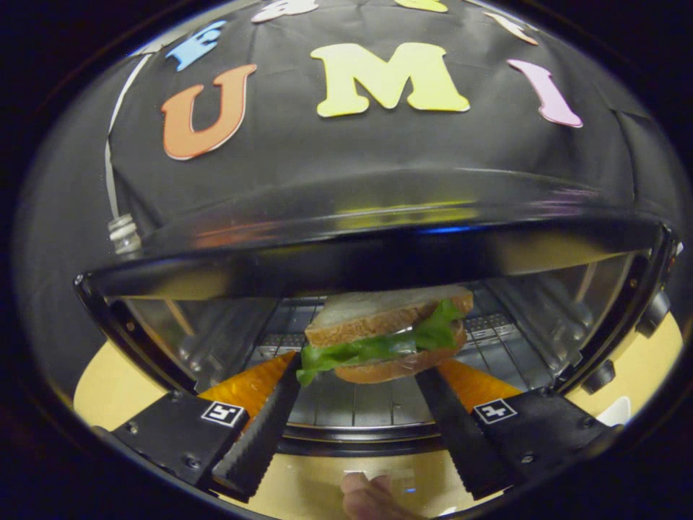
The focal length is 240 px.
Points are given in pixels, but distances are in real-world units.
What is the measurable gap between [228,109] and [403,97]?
432 mm

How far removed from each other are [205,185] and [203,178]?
0.025m

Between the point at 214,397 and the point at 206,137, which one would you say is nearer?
the point at 214,397

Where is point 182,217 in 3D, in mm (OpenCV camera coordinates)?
(-431, -129, 491)

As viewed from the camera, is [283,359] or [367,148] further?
[367,148]

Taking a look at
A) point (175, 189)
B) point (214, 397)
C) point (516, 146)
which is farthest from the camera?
point (175, 189)

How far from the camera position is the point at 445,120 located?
400 millimetres

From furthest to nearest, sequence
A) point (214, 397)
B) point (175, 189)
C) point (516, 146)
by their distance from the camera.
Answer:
1. point (175, 189)
2. point (516, 146)
3. point (214, 397)

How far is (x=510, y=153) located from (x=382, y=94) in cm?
33.8

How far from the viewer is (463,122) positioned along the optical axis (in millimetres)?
392

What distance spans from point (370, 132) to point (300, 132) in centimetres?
15.9

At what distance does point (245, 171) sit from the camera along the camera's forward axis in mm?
483

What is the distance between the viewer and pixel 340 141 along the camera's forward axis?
1.509 ft

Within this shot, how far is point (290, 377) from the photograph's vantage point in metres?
0.113

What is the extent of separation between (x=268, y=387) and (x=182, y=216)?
0.589 m

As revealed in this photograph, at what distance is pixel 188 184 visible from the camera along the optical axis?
1.542 ft

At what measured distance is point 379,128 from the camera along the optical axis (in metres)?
0.436

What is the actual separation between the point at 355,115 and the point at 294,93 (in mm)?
166

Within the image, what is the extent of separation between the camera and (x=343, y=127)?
446 millimetres

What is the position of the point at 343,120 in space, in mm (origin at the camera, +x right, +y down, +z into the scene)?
(-6, -360, 437)

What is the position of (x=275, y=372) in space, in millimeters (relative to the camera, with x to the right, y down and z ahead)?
(-42, 74, 116)

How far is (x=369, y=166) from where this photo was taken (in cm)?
47.2
